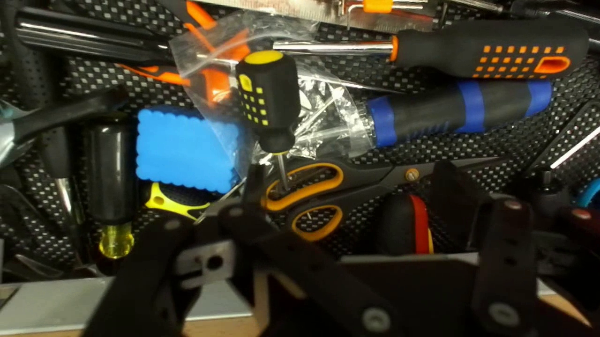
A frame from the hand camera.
> Before I do anything, I need to know how wide the blue-banded handle is. Report lengths in inches.
1.3
> Tell me how far into the scene the stubby black screwdriver sits, measured from the camera. Report lengths in inches.
6.6
> distance the blue-banded handle at pixel (450, 112) and the blue block at pixel (185, 150)
Report lengths in inches.
6.4
